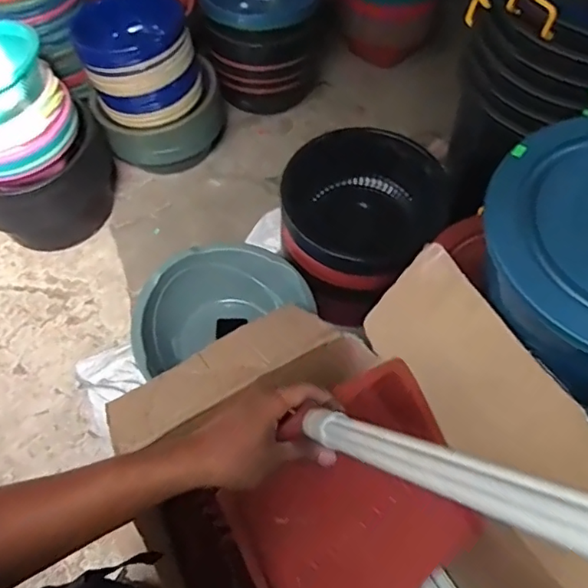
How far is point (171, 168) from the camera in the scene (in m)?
1.722

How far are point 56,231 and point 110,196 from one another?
0.620 feet

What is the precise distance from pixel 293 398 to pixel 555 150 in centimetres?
54.0

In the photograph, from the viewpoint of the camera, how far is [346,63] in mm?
1984

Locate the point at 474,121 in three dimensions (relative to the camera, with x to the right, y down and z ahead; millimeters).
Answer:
(410, -394, 1277)

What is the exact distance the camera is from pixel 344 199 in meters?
1.369

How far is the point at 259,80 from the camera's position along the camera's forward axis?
1.688 meters

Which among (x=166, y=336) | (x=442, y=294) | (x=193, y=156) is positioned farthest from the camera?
(x=193, y=156)

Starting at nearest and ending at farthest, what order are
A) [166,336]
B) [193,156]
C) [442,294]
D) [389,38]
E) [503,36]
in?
[442,294] → [503,36] → [166,336] → [193,156] → [389,38]

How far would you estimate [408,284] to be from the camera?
913 millimetres

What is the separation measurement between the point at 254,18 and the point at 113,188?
657mm

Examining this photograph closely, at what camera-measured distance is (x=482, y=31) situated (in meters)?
1.141

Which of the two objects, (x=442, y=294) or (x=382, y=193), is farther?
(x=382, y=193)

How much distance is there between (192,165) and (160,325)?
26.71 inches

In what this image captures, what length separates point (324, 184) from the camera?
137.0 centimetres

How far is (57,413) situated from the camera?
144.5 centimetres

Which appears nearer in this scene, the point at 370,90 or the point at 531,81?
the point at 531,81

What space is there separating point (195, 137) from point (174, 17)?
380mm

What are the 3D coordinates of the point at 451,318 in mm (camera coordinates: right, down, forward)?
(230, 36, 823)

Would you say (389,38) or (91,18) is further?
(389,38)

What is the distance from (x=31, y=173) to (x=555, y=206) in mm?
1195

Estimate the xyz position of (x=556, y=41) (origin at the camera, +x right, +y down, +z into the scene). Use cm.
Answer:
(46.8, -45.1, 100.2)

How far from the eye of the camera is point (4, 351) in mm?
1497
